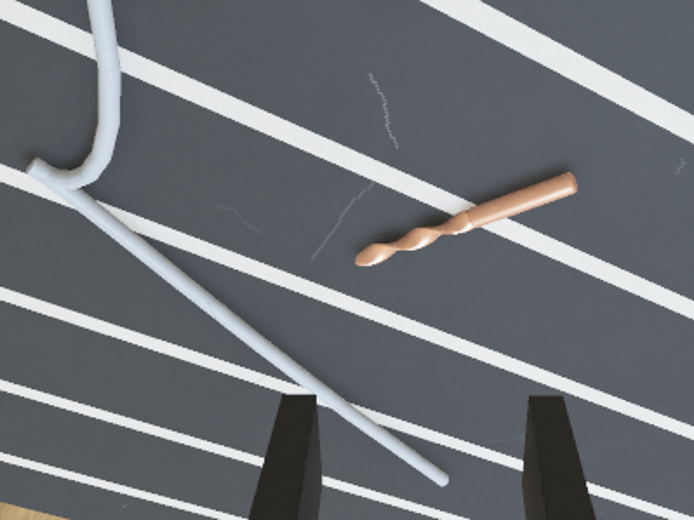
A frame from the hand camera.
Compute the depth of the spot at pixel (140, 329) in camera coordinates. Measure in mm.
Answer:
Maybe 298mm.
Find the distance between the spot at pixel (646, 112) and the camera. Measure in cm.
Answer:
It's 21.8cm away.
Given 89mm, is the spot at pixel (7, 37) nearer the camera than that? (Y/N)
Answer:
N
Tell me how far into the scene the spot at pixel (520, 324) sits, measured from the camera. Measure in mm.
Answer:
About 281mm.
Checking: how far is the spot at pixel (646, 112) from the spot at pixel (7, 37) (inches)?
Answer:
Roughly 5.7in in a straight line.
